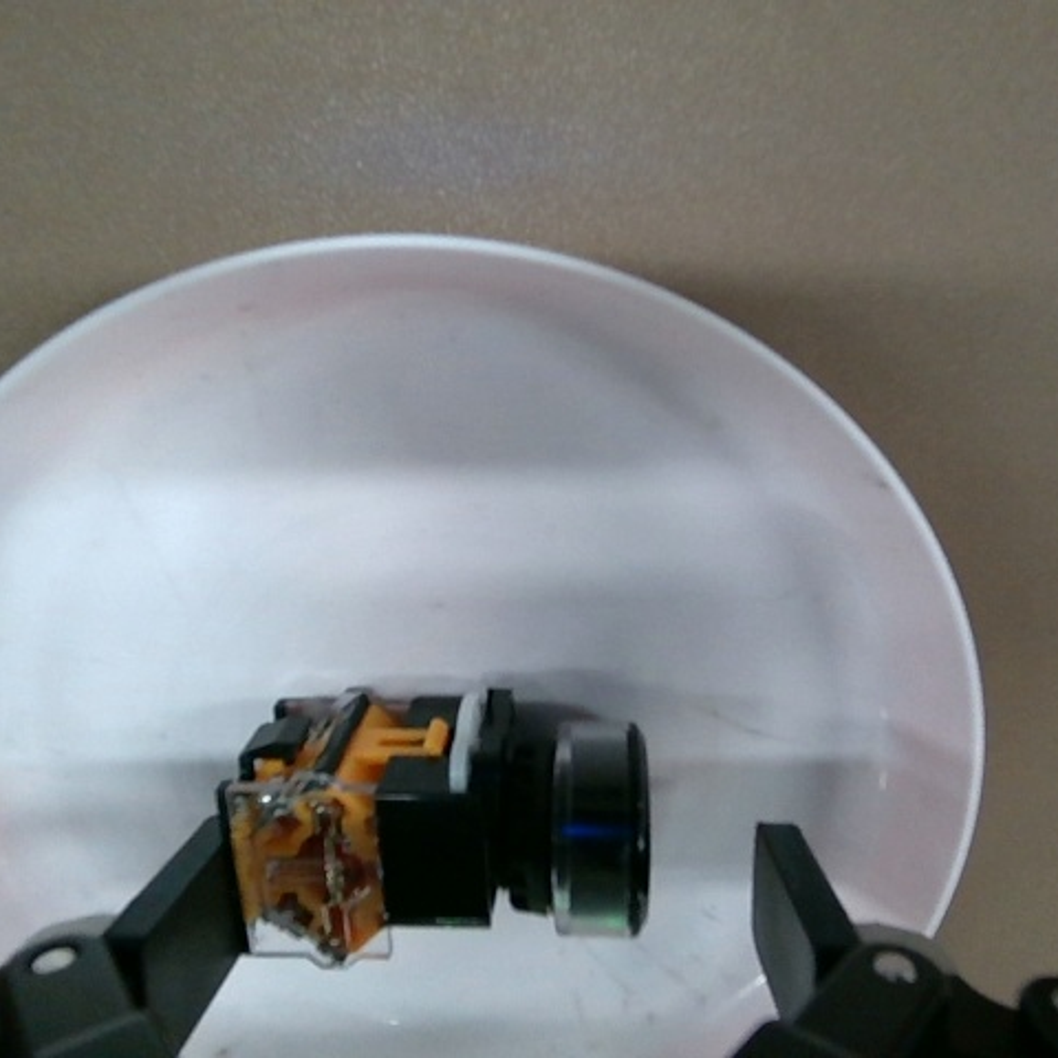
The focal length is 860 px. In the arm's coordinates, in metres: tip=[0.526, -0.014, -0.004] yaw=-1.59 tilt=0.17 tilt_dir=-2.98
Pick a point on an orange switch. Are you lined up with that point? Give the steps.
Orange switch: at (437, 827)
Going straight down, the gripper lands at: (511, 842)
Gap right in the picture: about -0.009 m
Gap up in the picture: about 0.022 m
Picture right, in the arm's axes = (cos(yaw), sin(yaw)) = (cos(-1.59), sin(-1.59)) = (-0.019, -1.000)
Picture up, in the arm's axes = (-sin(yaw), cos(yaw)) = (1.000, -0.019)
Move = gap right * picture right + gap up * picture up = -0.009 * (-0.019, -1.000) + 0.022 * (1.000, -0.019) = (0.022, 0.009) m
Goal = tip + move = (0.526, -0.014) + (0.022, 0.009) = (0.548, -0.005) m
Distance to move = sqrt(0.022^2 + 0.009^2) = 0.024 m
Lined up (within 0.02 m)? 0.024 >= 0.02, so no
